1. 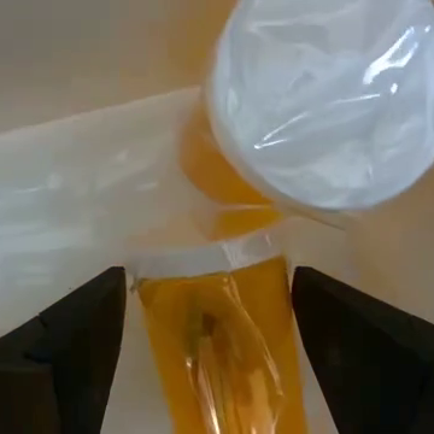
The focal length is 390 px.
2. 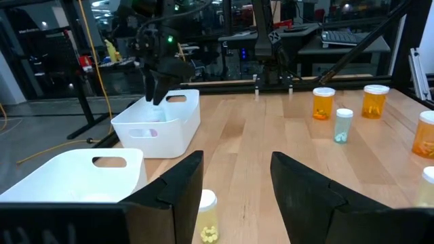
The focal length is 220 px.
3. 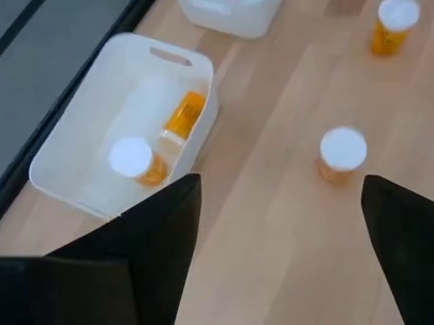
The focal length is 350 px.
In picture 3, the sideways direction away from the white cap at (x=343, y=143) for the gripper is left.
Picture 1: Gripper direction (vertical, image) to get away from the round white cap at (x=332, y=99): down.
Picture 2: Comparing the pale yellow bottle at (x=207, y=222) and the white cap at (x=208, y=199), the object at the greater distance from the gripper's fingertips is the pale yellow bottle.
